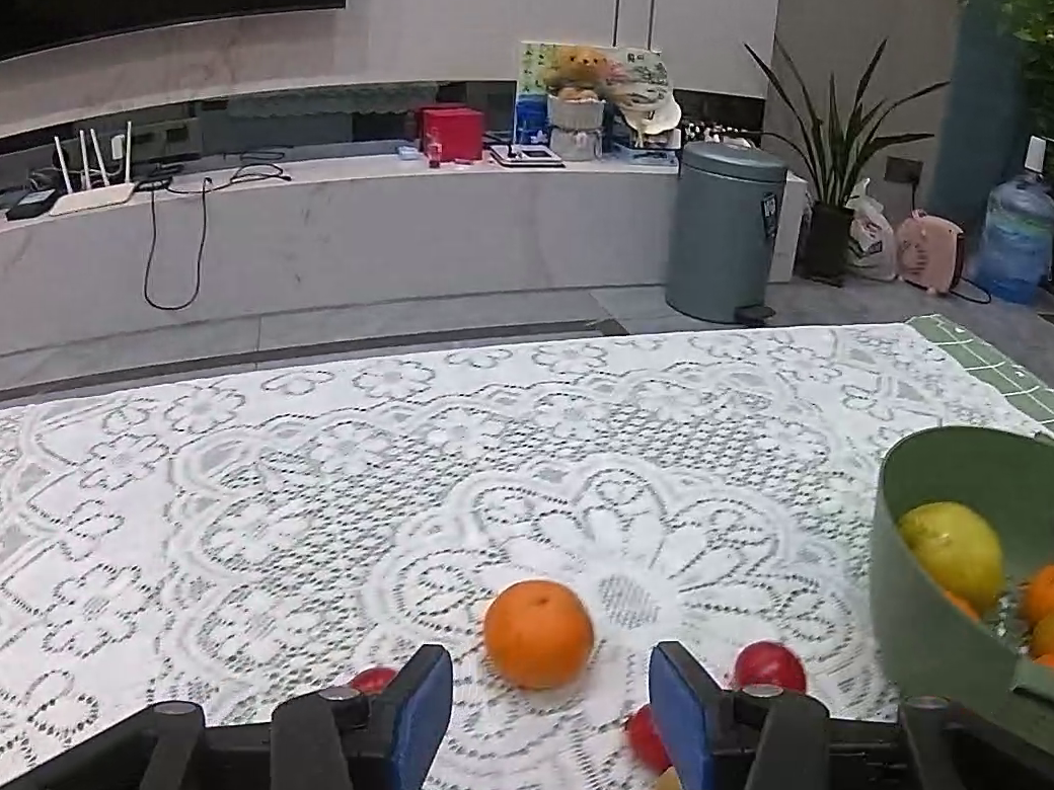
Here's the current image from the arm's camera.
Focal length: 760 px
Do you think the orange at column 538, row 633 is too wide for the gripper fingers if they open to 10 centimetres? (yes/no) Answer: No.
The orange at column 538, row 633 is the target. Which way does the green bowl at column 931, row 616 have to move in the image to reach it, right or left? Answer: left
Tell me whether the orange at column 538, row 633 has to head closer to the camera or farther from the camera to reach the grey bin at column 726, row 231. Answer: farther
Which way does the yellow-green fruit at column 957, row 552 need to move relative to the camera to reach the grey bin at column 726, row 231, farther or closer? Answer: farther
Using the orange at column 538, row 633 as the origin, is the grey bin at column 726, row 231 up or down along the image's vertical axis? Answer: up
The yellow-green fruit at column 957, row 552 is fixed in place; which horizontal direction should the orange at column 538, row 633 be shifted to reach it? Answer: right
